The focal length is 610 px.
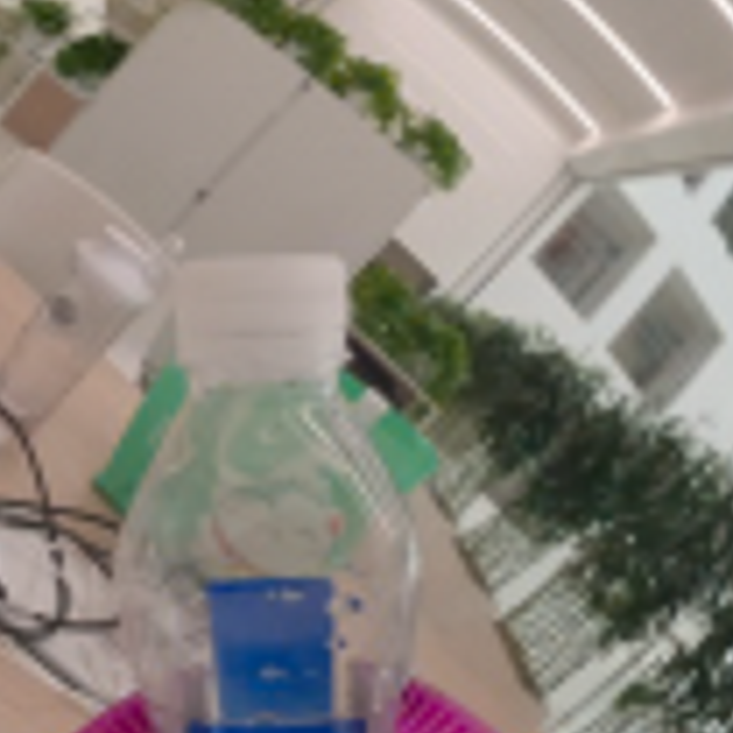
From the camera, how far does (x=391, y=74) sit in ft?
9.518

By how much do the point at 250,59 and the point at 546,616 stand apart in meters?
3.162

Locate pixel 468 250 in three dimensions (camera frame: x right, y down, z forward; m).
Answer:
(1.373, -1.550, 8.012)

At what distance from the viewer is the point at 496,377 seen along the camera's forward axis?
4816 millimetres

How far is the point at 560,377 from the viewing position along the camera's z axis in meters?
4.157

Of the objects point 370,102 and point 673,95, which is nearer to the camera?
point 370,102

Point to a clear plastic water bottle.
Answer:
(271, 602)

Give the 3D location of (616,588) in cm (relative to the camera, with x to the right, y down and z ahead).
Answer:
(125.4, 103.1, 268.8)

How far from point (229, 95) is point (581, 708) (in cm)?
329.1

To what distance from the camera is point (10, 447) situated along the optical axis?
496 mm

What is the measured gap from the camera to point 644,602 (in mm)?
2484

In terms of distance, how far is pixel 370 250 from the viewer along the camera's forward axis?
292.6cm

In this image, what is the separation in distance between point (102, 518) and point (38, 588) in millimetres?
136

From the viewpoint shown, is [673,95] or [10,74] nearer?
[10,74]

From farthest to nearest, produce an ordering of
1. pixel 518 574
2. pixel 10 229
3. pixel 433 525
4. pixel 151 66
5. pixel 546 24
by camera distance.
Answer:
pixel 546 24
pixel 433 525
pixel 518 574
pixel 151 66
pixel 10 229

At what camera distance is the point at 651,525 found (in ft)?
9.059

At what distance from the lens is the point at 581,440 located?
12.188ft

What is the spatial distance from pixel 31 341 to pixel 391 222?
2.537 metres
